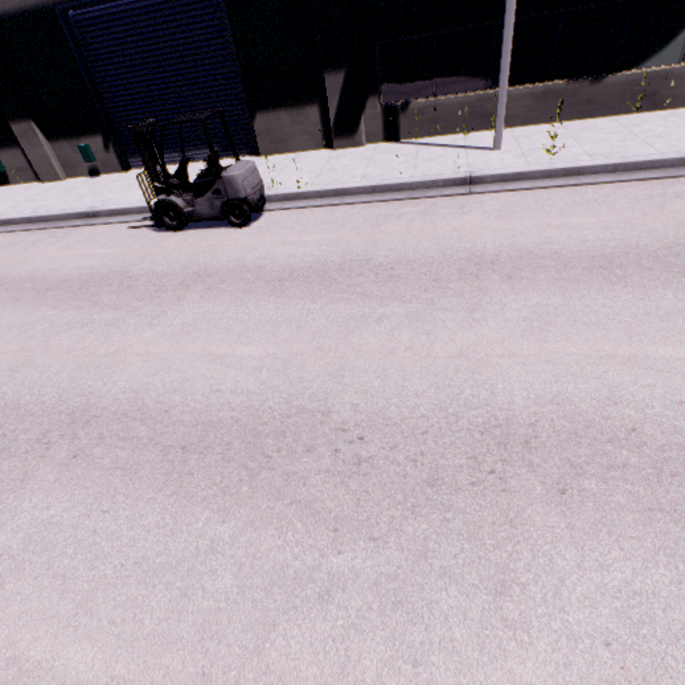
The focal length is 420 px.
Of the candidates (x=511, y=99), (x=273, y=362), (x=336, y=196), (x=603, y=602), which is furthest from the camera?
(x=511, y=99)

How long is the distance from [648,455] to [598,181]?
7.14 m

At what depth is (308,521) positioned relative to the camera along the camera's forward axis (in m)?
3.63

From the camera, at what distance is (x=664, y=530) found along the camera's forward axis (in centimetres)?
321

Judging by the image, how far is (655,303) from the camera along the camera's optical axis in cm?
554

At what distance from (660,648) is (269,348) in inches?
190

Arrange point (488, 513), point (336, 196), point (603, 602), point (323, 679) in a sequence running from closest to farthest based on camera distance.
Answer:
point (323, 679), point (603, 602), point (488, 513), point (336, 196)

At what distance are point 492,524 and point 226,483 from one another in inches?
97.7

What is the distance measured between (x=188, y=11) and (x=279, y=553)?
48.0 ft

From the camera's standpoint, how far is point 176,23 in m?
12.6

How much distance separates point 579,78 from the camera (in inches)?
460

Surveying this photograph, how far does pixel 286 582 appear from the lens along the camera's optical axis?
10.6 feet

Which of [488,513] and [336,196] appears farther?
[336,196]

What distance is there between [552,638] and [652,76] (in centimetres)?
1376

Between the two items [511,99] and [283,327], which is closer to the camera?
[283,327]

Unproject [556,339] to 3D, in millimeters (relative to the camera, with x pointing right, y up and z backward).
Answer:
(2588, 20, -5223)

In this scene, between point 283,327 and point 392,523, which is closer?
point 392,523

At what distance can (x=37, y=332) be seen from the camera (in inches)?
281

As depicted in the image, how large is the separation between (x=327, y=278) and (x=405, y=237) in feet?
6.33

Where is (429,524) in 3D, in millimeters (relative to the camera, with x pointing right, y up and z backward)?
(726, -1542, -3480)

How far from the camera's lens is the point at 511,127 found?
1251 centimetres

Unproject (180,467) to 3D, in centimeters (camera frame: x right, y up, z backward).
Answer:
(-171, -132, -432)

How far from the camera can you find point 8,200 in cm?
1433
